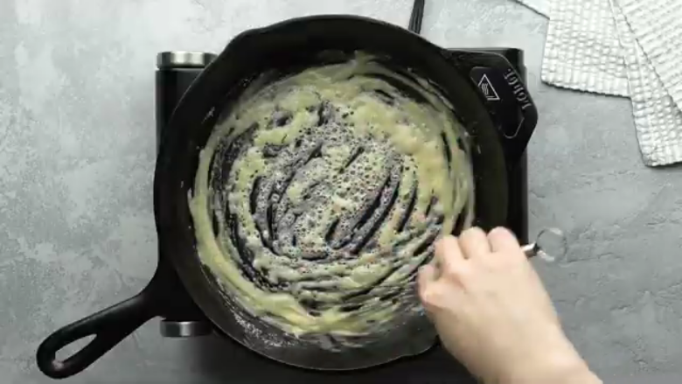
distance from pixel (111, 267) to the cast iron skillet at (194, 138) is roughly 17.5 cm
The stainless steel handle at (547, 246) and the skillet handle at (101, 331) are 40.1 cm apart.
From where the picture was taken, the stainless steel handle at (547, 246) is about 116.3 cm away.
Pixel (668, 137) lies at roughly 116.3 cm from the camera.
The scene depth at pixel (130, 109) is 117.4 cm.
The Euclidean distance from pixel (130, 109) to the melted butter at (328, 196) measures 20.0 cm.
The depth of the melted butter is 112.6 cm.
